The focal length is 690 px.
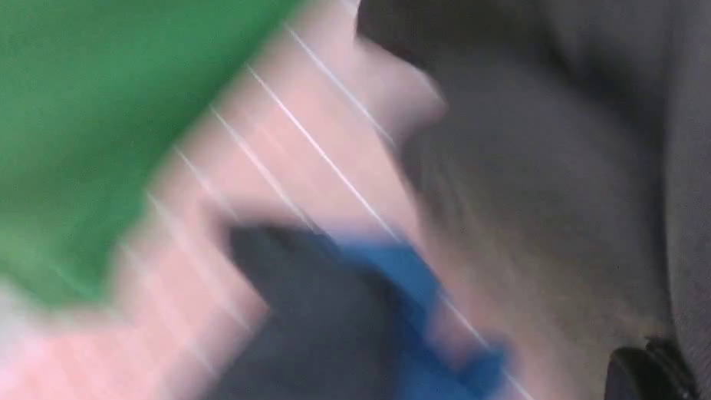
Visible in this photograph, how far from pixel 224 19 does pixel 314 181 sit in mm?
153

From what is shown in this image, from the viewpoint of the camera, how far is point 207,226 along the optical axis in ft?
2.08

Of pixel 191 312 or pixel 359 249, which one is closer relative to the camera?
pixel 359 249

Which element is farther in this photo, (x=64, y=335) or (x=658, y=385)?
(x=64, y=335)

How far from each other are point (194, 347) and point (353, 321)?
0.23m

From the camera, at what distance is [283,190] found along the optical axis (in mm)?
591

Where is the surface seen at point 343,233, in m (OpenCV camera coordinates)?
(-0.010, 0.026, 0.546)

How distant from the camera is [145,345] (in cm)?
65.7

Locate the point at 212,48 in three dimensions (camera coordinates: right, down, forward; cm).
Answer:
(-12.1, -12.8, 60.8)

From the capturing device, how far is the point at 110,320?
0.69 metres

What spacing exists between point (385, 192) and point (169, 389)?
0.906 feet

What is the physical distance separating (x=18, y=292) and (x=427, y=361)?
0.53m

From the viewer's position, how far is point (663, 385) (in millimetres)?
97

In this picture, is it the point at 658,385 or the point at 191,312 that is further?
the point at 191,312

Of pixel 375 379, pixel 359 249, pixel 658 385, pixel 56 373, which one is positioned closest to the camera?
pixel 658 385

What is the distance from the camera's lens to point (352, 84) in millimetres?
570

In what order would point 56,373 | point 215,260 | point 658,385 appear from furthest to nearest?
point 56,373 → point 215,260 → point 658,385

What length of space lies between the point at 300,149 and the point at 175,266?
170 millimetres

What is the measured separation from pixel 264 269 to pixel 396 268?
0.452ft

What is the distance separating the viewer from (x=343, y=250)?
509mm

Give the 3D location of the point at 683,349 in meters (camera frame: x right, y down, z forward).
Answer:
(0.052, 0.024, 0.105)

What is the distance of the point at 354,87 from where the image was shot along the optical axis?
1.863 feet

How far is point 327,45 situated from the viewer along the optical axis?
0.59 metres
